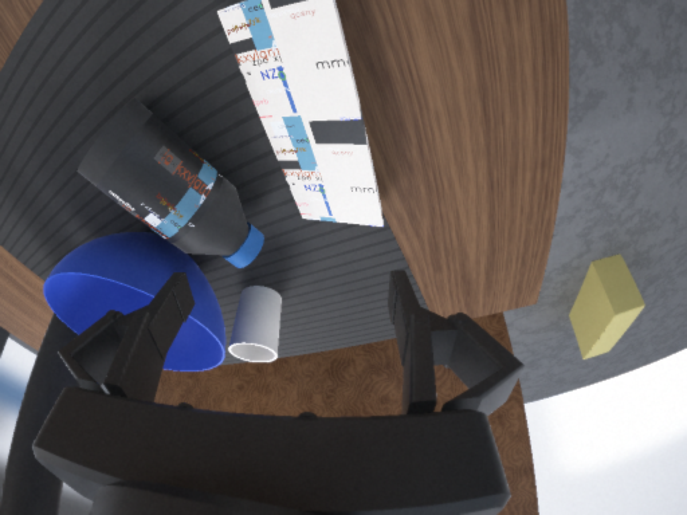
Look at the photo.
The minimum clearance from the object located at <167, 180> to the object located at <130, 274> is 17 millimeters.
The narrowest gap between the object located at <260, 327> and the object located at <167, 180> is 76 millimeters.
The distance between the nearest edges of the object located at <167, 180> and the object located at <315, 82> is 31 millimeters.
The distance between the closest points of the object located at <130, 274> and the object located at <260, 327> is 8 millimeters.
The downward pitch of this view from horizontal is 39 deg.
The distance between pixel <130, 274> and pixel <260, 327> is 131 millimeters.
